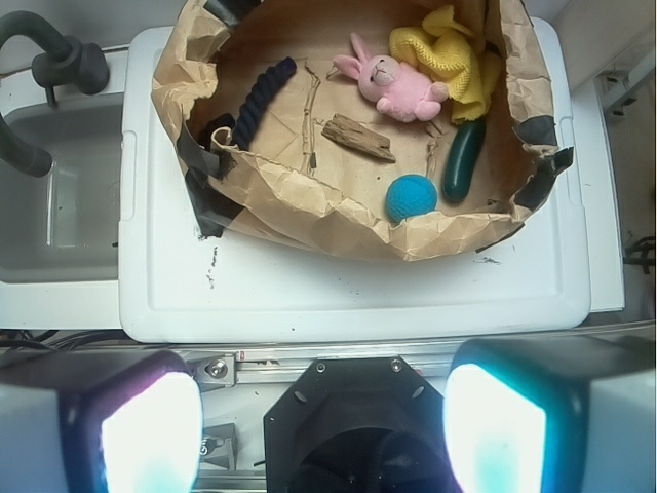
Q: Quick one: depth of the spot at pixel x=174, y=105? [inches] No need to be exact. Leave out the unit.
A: 8
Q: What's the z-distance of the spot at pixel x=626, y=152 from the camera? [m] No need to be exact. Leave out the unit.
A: 0.29
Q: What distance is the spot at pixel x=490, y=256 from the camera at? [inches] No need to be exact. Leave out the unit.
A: 11
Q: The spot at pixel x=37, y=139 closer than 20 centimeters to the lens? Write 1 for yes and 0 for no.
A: 0
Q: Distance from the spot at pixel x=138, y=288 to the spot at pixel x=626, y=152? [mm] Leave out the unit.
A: 474
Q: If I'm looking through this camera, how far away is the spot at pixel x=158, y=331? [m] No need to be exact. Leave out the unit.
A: 0.29
